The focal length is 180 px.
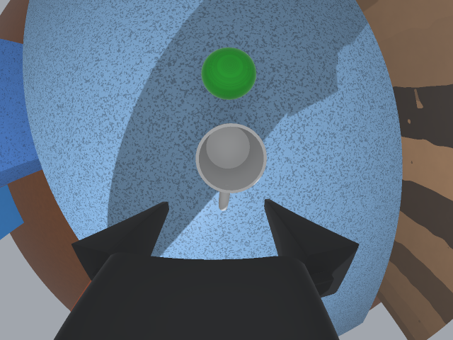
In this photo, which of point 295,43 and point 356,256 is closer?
point 295,43

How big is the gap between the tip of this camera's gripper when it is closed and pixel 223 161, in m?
0.125

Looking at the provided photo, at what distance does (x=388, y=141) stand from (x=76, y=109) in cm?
60.5

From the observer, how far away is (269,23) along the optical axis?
7.94 inches

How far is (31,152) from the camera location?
0.521 m

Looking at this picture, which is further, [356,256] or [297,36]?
[356,256]

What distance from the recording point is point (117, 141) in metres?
0.242

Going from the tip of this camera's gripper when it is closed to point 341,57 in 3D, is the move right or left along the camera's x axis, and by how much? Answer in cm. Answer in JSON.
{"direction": "right", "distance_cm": 20.2}

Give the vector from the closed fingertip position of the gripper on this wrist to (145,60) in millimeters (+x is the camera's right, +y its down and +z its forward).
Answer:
(-113, -191, 78)

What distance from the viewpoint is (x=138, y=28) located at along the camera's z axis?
195 mm

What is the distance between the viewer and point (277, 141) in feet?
0.823

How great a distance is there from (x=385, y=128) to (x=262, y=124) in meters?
0.266

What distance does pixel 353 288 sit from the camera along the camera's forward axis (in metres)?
0.373

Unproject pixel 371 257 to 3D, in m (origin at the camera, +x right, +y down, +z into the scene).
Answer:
(0.407, 0.246, 0.338)

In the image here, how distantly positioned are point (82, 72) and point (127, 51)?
0.100 metres

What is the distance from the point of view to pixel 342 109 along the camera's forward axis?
239 millimetres

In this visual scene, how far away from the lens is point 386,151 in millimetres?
260

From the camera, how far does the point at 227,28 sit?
0.669 feet

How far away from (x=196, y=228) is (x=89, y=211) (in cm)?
22.3

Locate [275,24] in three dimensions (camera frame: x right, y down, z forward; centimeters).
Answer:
(7.6, -22.4, 20.2)

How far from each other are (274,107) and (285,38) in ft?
0.385

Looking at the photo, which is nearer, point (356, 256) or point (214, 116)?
point (214, 116)

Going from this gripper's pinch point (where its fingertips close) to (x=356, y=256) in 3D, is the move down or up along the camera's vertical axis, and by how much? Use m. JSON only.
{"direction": "down", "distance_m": 0.194}

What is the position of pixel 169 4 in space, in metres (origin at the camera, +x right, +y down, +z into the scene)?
(-0.090, -0.264, 0.186)

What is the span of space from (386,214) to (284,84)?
0.396 meters
